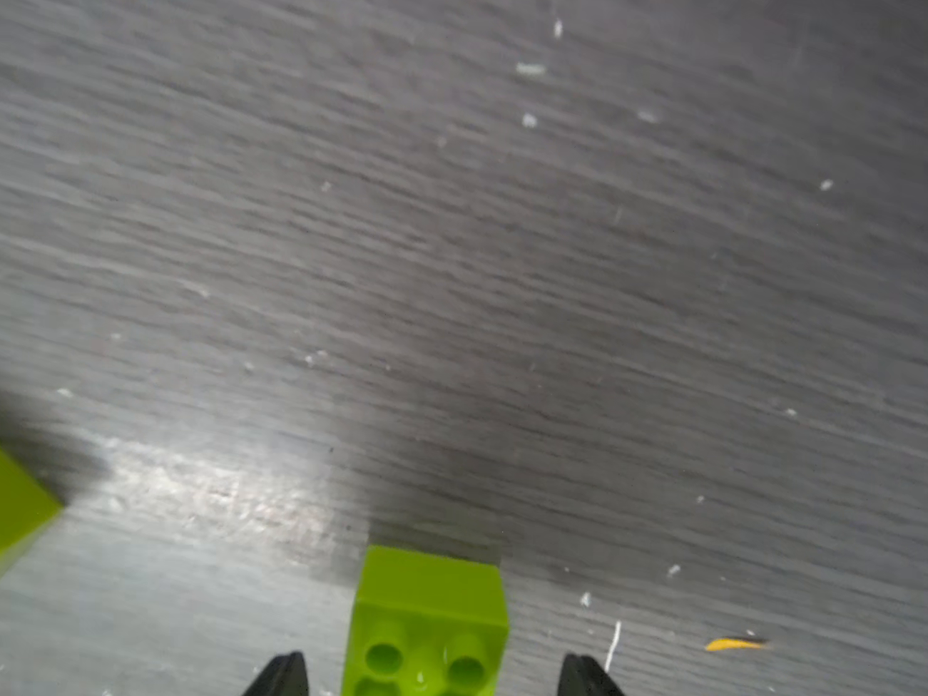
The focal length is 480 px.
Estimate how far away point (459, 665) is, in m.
0.09
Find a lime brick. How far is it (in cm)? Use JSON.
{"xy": [431, 622], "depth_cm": 9.3}
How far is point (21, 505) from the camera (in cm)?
10.4
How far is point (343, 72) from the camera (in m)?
0.09
